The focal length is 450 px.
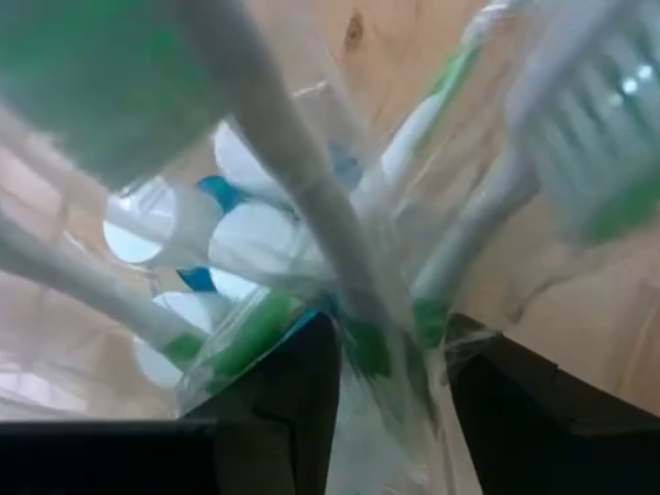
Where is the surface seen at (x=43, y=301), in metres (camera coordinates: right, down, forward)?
(-0.156, 0.030, 0.248)

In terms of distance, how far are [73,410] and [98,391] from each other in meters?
0.017

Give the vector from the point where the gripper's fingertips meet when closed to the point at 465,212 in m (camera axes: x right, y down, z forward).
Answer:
(0.038, -0.034, 0.067)

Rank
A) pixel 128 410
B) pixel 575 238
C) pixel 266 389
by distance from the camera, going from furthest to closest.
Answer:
pixel 128 410 → pixel 575 238 → pixel 266 389

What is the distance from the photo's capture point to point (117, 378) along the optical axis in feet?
0.740

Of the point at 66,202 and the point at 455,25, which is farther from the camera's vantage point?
the point at 66,202

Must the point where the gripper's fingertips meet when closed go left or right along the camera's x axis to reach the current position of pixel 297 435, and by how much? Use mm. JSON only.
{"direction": "left", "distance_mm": 20}

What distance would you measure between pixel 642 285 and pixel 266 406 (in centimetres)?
15.0

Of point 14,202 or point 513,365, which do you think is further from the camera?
point 14,202

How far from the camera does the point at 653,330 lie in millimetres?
149

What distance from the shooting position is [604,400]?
2.40 inches

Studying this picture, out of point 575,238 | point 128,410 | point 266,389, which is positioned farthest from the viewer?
point 128,410

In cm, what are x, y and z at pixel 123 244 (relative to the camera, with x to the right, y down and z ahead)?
(-10.2, -0.2, 22.6)

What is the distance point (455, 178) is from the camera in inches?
7.03

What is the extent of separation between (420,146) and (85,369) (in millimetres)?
199

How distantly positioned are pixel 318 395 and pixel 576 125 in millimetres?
149

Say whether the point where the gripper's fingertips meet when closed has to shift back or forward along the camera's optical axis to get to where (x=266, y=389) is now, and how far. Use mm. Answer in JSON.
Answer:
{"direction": "back", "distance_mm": 41}

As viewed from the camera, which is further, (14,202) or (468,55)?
(14,202)

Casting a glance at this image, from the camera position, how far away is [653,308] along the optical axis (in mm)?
149

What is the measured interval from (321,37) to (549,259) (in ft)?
0.453

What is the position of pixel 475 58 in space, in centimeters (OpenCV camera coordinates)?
(6.0, -7.8, 18.0)

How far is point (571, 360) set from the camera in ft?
0.512

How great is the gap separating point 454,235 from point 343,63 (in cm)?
9.1

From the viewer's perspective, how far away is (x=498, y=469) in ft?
0.245

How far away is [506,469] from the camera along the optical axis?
72 mm

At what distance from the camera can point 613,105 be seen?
15.9cm

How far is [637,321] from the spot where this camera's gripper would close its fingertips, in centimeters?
10.2
